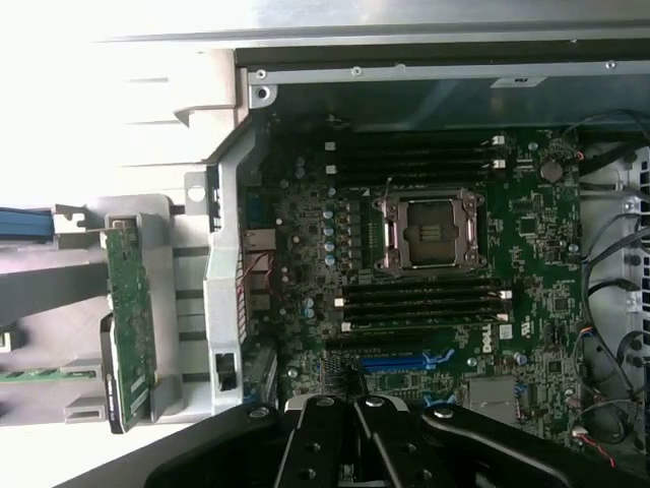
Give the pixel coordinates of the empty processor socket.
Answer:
(424, 232)

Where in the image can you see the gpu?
[132,325]

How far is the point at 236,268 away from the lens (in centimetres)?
21.3

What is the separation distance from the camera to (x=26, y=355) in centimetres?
36.6

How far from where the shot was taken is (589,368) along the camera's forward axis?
0.380 m

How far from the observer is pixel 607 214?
1.240ft

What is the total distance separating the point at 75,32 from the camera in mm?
367

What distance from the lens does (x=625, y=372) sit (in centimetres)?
37.1

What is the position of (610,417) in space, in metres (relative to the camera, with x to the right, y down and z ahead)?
(0.266, 0.156, 0.367)

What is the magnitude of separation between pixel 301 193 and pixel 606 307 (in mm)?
311

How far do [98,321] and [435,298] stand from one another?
1.024ft

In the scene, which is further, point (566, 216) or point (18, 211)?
point (566, 216)

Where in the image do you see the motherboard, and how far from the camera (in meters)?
(528, 234), 0.366 meters

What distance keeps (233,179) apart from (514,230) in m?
0.267

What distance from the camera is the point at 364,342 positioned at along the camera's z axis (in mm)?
361

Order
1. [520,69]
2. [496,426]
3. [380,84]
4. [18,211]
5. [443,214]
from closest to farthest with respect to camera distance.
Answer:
[496,426] → [520,69] → [380,84] → [18,211] → [443,214]

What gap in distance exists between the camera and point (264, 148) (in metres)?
0.295

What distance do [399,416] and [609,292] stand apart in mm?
379

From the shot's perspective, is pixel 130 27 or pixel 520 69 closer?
pixel 520 69

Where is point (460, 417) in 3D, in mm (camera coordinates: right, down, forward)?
(34, 42, 100)
